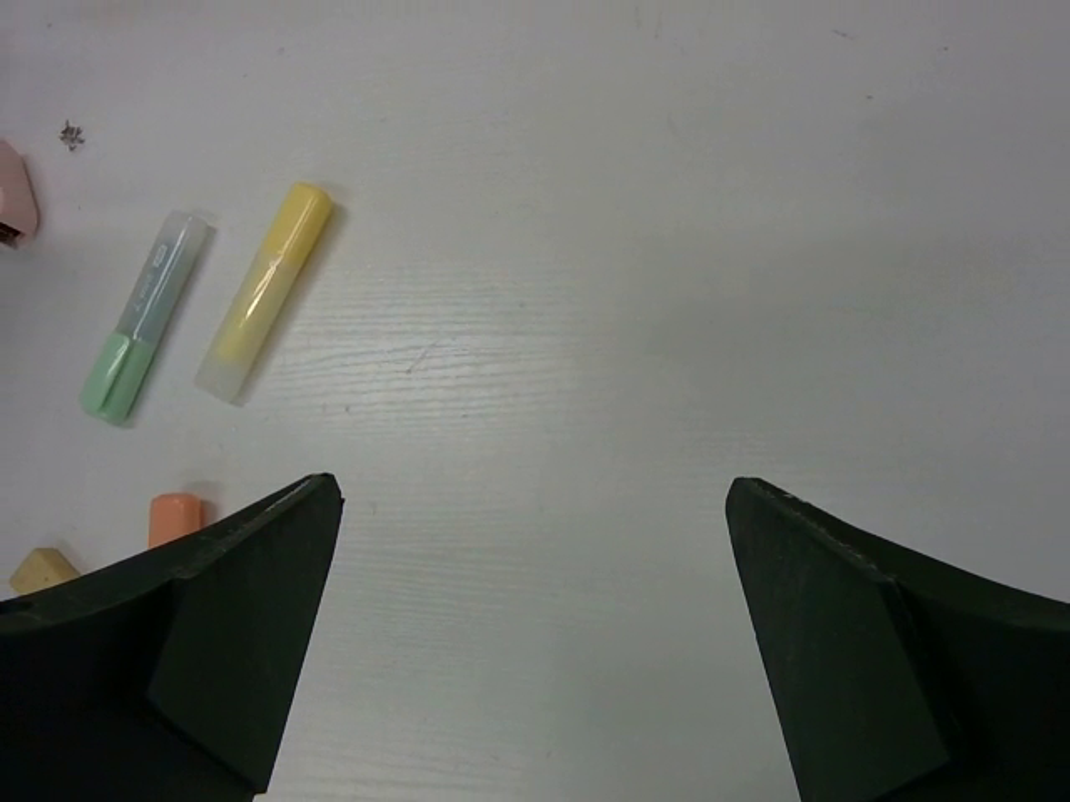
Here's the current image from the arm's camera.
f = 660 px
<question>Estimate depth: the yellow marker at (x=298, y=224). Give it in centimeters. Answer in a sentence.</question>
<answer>The range from the camera to the yellow marker at (x=298, y=224) is 32.9 cm.</answer>
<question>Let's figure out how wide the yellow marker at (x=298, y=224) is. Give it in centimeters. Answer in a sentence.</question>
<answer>The true width of the yellow marker at (x=298, y=224) is 2.2 cm.</answer>
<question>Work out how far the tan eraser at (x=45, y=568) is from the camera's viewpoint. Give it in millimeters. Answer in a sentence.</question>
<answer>The estimated depth of the tan eraser at (x=45, y=568) from the camera is 321 mm.</answer>
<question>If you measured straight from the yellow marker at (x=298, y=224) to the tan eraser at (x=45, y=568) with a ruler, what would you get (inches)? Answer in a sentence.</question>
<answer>Taking depth into account, the yellow marker at (x=298, y=224) and the tan eraser at (x=45, y=568) are 8.3 in apart.</answer>
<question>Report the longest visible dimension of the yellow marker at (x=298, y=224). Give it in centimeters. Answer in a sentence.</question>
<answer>The real-world length of the yellow marker at (x=298, y=224) comes to approximately 11.6 cm.</answer>
